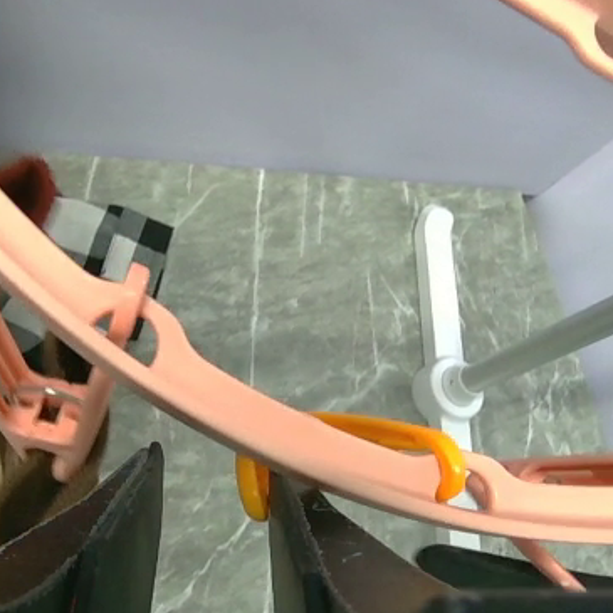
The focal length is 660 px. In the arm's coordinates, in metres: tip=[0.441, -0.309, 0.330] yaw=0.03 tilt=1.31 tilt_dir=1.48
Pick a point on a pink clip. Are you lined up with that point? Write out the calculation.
Pink clip: pixel (36, 400)
Going straight down, the gripper lands at: (215, 466)
Error right in the image ≈ -0.041 m
Error up in the image ≈ 0.008 m
Image right, in the arm's axes = (cos(yaw), sin(yaw)) = (cos(0.03), sin(0.03)) = (1.000, 0.030)
Image up, in the arm's axes = (-sin(yaw), cos(yaw)) = (-0.030, 1.000)
Move = error right × image right + error up × image up = -0.041 × (1.000, 0.030) + 0.008 × (-0.030, 1.000) = (-0.041, 0.007) m
Goal = tip + move = (0.441, -0.309) + (-0.041, 0.007) = (0.400, -0.302) m
Distance to move = √((-0.041)² + 0.007²) = 0.042 m
Lined up (within 0.02 m)? 0.042 ≥ 0.02, so no
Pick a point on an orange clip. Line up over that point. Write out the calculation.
Orange clip: pixel (398, 435)
Going straight down, the gripper lands at: (215, 466)
Error right in the image ≈ 0.022 m
Error up in the image ≈ -0.002 m
Image right, in the arm's axes = (cos(yaw), sin(yaw)) = (cos(0.03), sin(0.03)) = (1.000, 0.030)
Image up, in the arm's axes = (-sin(yaw), cos(yaw)) = (-0.030, 1.000)
Move = error right × image right + error up × image up = 0.022 × (1.000, 0.030) + (-0.002) × (-0.030, 1.000) = (0.022, -0.001) m
Goal = tip + move = (0.441, -0.309) + (0.022, -0.001) = (0.463, -0.310) m
Distance to move = √(0.022² + (-0.001)²) = 0.022 m
Lined up before the move (within 0.02 m)? 0.022 ≥ 0.02, so no
